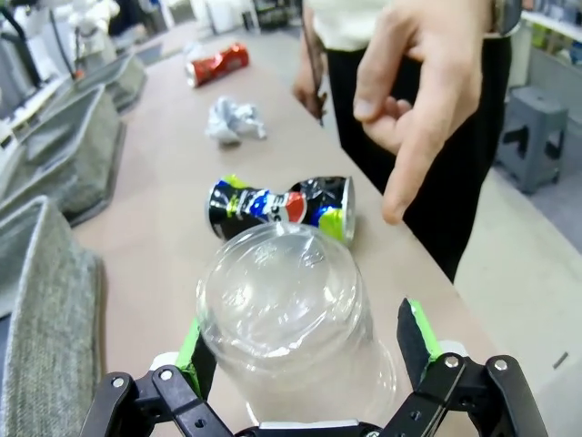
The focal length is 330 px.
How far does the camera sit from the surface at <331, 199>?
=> 222 mm
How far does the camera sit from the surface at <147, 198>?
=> 360 mm
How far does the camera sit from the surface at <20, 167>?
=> 464 mm
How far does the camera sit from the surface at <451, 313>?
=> 192 mm
